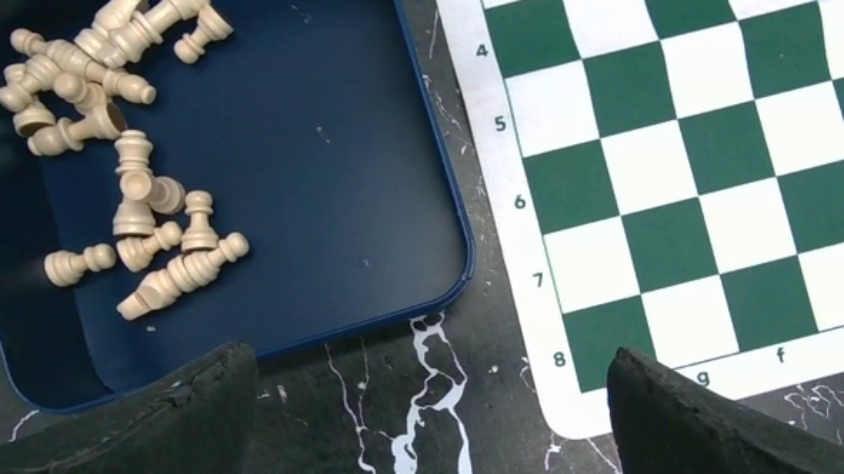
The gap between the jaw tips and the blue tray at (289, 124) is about 180 mm.
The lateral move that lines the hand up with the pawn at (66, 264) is 166 mm left.
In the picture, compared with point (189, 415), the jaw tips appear higher.
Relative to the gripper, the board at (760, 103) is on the right.
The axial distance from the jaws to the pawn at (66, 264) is 101 mm.
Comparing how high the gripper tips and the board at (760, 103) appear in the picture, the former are lower.
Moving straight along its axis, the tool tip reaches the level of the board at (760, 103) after 163 mm.
